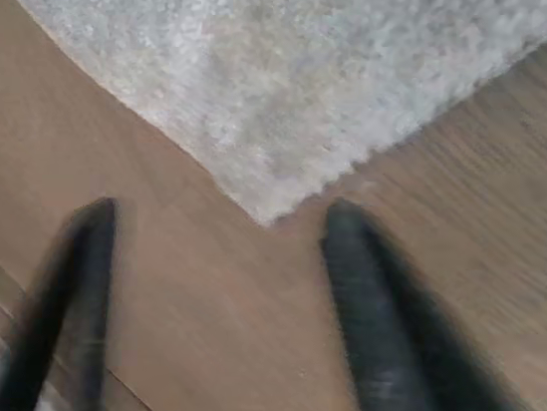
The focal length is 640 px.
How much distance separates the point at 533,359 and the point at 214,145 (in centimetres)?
19.4

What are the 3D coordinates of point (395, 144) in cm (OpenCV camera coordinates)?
(5.0, -2.6, 29.0)

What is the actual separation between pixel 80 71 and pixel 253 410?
1.083ft

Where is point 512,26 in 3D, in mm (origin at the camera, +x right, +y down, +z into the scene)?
(77, -58, 231)

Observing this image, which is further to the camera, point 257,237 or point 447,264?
point 257,237

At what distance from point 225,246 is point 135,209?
78 mm

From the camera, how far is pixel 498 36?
0.235m

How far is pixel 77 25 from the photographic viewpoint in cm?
34.6

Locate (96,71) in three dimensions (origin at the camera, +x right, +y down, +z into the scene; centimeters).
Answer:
(-10.3, -7.7, 36.4)

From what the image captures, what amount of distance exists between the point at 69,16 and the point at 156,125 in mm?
76

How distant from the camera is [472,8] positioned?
23.1cm

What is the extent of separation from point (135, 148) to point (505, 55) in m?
0.233

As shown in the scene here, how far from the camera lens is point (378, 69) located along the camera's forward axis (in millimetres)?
266

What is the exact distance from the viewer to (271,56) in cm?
28.8

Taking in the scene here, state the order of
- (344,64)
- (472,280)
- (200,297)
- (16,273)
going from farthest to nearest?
(16,273), (200,297), (472,280), (344,64)

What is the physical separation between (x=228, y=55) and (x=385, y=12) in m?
0.081

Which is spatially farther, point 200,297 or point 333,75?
point 200,297

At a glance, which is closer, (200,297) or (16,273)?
(200,297)

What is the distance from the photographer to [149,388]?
0.650 metres

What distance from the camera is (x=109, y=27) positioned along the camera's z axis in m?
0.333

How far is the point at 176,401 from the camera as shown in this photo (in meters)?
0.635

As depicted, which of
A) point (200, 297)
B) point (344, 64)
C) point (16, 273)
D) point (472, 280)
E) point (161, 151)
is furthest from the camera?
point (16, 273)

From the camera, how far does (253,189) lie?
359mm
